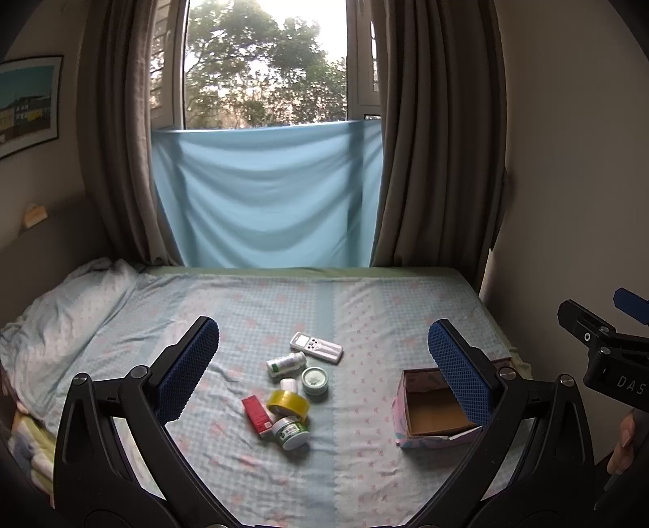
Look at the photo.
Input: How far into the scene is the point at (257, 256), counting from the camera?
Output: Depth: 133.3 cm.
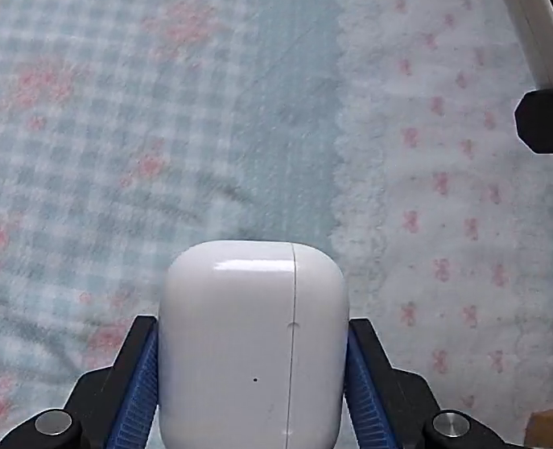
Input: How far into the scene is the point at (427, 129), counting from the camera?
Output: Depth: 34.5 cm.
